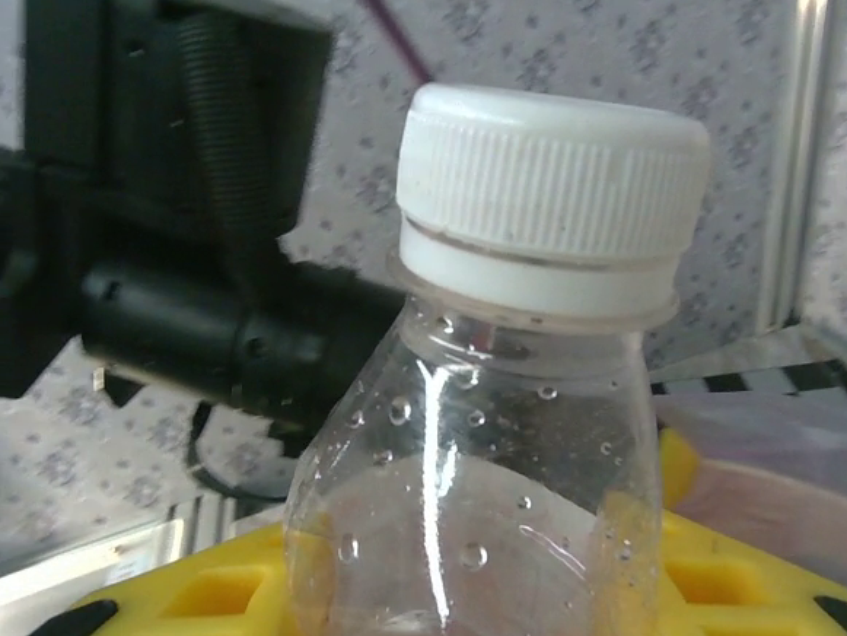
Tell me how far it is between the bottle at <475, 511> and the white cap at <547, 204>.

Somewhere around 1.4 in.

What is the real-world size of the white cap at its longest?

That's around 1.4 in.

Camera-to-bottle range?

Somewhere near 2.5 in.

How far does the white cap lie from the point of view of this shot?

The camera is 2.4 in from the white cap.

